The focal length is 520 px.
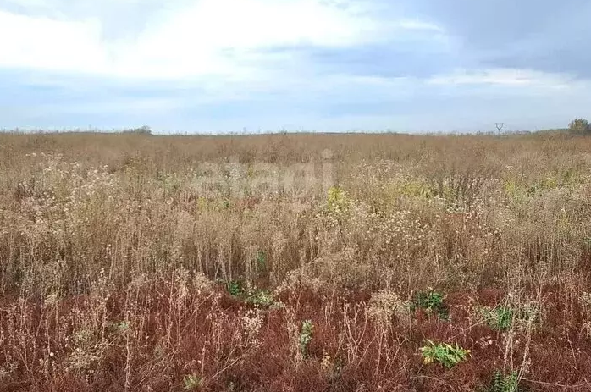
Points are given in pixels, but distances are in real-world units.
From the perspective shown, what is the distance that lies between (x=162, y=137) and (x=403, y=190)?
20.9 metres

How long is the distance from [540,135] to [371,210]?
21.9 m

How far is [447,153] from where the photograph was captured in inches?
658

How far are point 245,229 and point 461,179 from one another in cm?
699

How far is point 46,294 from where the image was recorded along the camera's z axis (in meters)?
4.62

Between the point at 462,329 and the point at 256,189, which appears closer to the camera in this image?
the point at 462,329

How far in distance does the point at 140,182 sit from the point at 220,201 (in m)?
2.62

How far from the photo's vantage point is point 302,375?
3420mm

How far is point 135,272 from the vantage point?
16.5ft

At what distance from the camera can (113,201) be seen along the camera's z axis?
6.68 meters

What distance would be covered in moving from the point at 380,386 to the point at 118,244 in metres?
3.31

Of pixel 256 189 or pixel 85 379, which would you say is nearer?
pixel 85 379

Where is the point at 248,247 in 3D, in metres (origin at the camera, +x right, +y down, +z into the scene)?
(-0.51, 0.55, 5.51)

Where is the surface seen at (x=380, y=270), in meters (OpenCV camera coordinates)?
(0.82, 0.73, 5.14)

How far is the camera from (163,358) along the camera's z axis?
351cm

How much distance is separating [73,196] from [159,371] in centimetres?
361

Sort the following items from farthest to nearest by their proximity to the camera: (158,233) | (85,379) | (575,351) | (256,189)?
(256,189) → (158,233) → (575,351) → (85,379)

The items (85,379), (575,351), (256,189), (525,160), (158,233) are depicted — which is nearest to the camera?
(85,379)

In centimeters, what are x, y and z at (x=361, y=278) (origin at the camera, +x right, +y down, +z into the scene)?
(64, 80, 512)

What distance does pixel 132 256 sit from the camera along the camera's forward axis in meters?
5.18

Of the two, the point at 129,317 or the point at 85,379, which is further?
the point at 129,317

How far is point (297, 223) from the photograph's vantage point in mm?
6610

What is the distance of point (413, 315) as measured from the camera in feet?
14.7
